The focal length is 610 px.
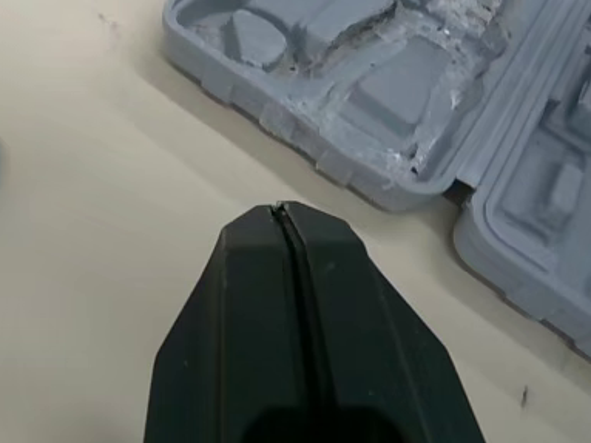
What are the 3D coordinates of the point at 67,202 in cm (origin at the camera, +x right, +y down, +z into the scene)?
(-7.0, -0.6, 18.1)

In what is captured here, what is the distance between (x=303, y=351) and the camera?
6.5 centimetres

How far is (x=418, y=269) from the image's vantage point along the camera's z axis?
20.7 centimetres

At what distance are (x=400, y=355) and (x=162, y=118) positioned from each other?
0.525 feet

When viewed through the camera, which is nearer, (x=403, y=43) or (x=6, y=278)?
(x=6, y=278)

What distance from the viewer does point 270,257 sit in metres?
0.075

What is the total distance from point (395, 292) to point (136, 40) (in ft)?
0.591

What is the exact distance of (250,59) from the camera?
0.217 metres

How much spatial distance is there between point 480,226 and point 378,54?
87 mm

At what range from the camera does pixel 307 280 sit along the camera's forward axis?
7.2 cm

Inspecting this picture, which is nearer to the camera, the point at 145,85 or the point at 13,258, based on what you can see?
the point at 13,258

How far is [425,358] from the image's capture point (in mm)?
68

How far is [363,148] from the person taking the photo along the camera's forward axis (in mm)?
222

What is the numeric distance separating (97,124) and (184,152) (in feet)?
0.100

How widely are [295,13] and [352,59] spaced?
3.0 cm

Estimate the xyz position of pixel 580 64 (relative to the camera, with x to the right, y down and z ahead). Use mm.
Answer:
(124, -69, 275)

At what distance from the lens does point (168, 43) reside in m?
0.210

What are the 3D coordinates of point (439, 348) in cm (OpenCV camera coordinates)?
(1.6, 1.4, 7.1)

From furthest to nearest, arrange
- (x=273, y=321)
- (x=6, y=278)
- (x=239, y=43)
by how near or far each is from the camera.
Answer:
(x=239, y=43)
(x=6, y=278)
(x=273, y=321)

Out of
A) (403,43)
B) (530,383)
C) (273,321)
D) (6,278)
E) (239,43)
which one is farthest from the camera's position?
(403,43)

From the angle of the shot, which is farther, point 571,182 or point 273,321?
point 571,182

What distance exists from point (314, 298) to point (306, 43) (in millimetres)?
183

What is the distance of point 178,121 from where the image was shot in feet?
0.684
